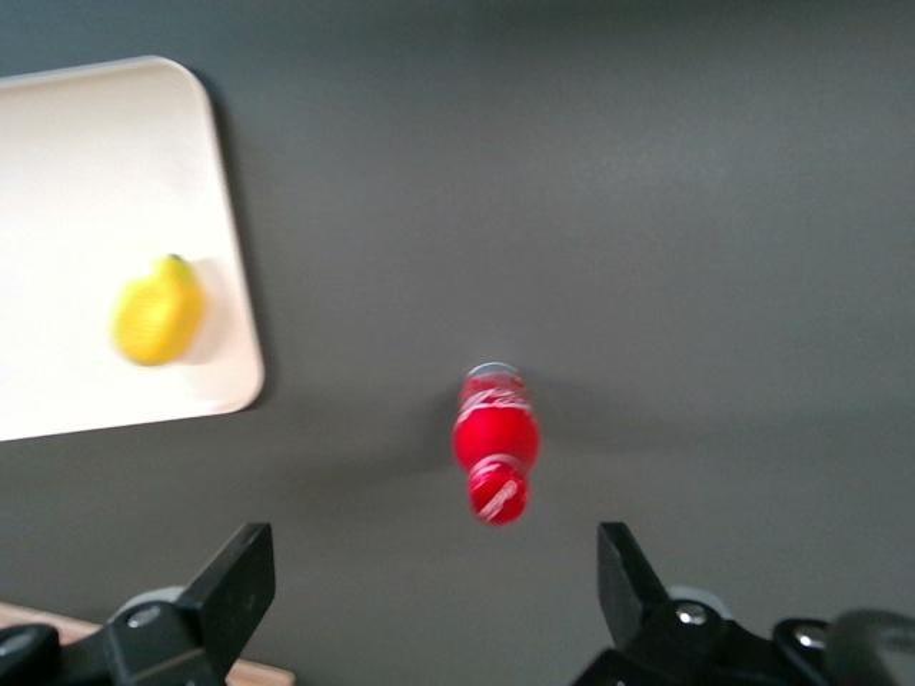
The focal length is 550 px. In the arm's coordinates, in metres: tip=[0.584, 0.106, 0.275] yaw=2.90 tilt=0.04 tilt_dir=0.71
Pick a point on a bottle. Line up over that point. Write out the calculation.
Bottle: pixel (496, 435)
Where the gripper would land: (460, 356)
Error right in the image ≈ 0.023 m
Error up in the image ≈ -0.017 m
Image right, in the arm's axes = (cos(yaw), sin(yaw)) = (cos(2.90), sin(2.90)) = (-0.971, 0.239)
Image up, in the arm's axes = (-sin(yaw), cos(yaw)) = (-0.239, -0.971)
Move = error right × image right + error up × image up = 0.023 × (-0.971, 0.239) + (-0.017) × (-0.239, -0.971) = (-0.018, 0.022) m
Target = tip + move = (0.584, 0.106) + (-0.018, 0.022) = (0.566, 0.128) m
Length of the move = √((-0.018)² + 0.022²) = 0.028 m
Lined up to begin with (within 0.02 m)? 0.028 ≥ 0.02, so no
